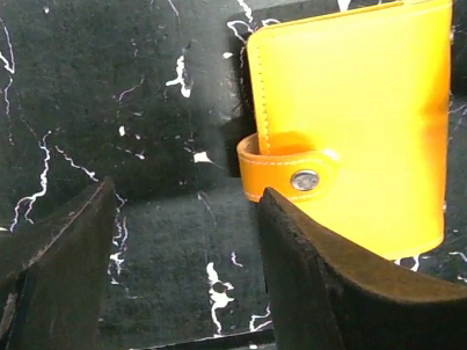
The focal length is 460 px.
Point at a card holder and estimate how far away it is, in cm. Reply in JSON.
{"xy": [351, 85], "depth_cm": 16.1}
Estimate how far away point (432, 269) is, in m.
0.219
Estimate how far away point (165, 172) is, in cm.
18.9
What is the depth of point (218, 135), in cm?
18.5
